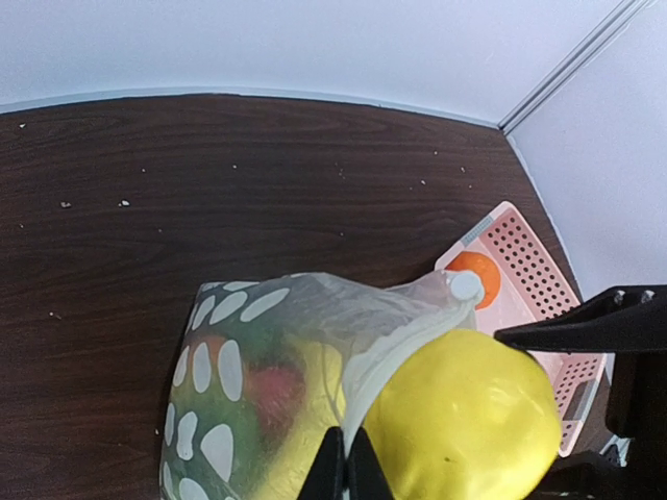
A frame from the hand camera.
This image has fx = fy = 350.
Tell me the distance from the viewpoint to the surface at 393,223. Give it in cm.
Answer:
~46.1 cm
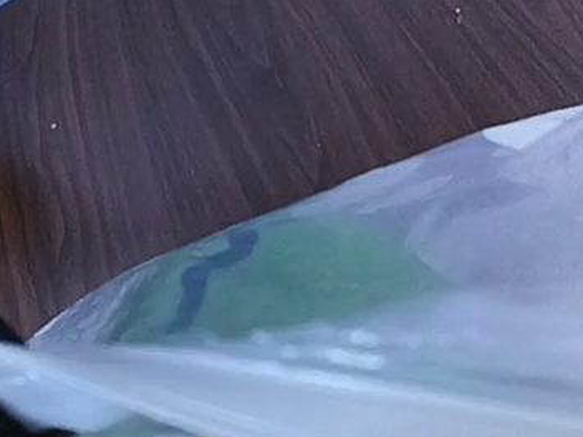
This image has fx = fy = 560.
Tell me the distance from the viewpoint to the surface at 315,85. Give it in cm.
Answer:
~36.5 cm
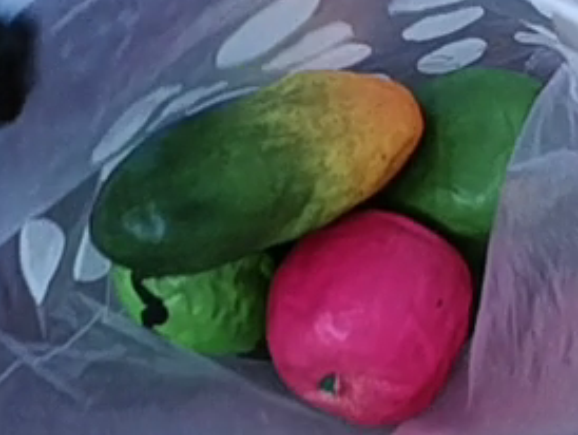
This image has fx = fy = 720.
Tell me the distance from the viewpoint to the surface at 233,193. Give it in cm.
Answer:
~22.0 cm
